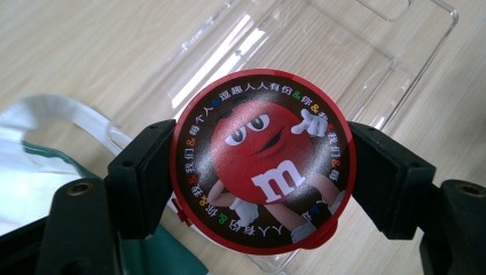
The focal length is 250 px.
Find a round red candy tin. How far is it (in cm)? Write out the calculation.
Location: (264, 155)
Edge pixels: (170, 161), (355, 161)
Apparent size = 355 - 170 = 185 px
Real size ~ 6.1 cm
Distance = focal length * real size / apparent size = 250 * 6.1 / 185 = 8.2 cm
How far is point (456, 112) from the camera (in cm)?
27.1
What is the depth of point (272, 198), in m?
0.078
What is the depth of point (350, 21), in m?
0.292
